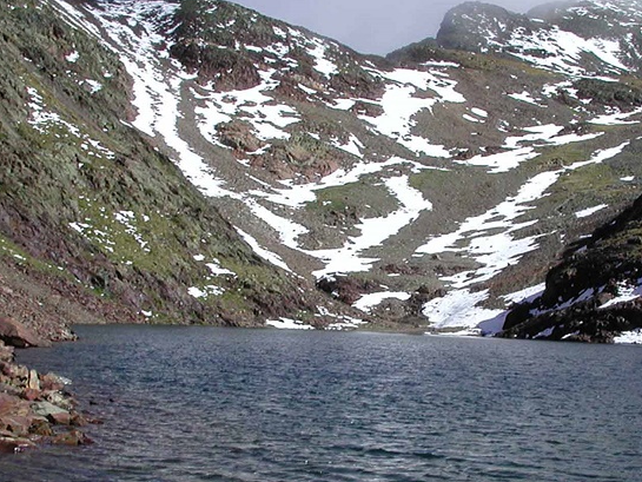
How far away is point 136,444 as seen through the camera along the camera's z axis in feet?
95.6

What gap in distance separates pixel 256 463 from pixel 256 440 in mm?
4316

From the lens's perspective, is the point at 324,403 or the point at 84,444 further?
the point at 324,403

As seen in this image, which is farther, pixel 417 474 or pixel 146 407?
pixel 146 407

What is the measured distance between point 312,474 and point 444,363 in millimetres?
48432

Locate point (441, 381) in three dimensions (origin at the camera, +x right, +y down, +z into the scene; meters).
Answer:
(8.61, 10.06, 56.61)

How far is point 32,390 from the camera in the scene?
34761 millimetres

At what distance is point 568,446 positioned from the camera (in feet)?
103

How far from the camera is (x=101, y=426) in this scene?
3238 centimetres

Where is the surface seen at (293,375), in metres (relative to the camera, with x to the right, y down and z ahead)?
(-1.83, 9.37, 55.83)

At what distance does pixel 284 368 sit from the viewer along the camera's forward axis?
199 ft

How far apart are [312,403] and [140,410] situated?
30.6 ft

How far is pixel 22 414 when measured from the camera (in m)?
30.4

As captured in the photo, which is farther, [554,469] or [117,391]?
[117,391]

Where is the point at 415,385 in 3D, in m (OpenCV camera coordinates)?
(6.28, 9.66, 52.75)

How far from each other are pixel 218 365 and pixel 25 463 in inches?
1355

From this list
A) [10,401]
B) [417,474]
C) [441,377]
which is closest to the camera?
[417,474]

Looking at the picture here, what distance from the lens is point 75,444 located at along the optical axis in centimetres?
2854

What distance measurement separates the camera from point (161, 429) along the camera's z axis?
32.4 metres

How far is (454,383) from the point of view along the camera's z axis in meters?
55.2

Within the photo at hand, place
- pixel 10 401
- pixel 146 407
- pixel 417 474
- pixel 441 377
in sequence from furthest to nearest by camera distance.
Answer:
pixel 441 377 > pixel 146 407 > pixel 10 401 > pixel 417 474

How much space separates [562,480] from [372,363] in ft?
144

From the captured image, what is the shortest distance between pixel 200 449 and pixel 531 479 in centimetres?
1166
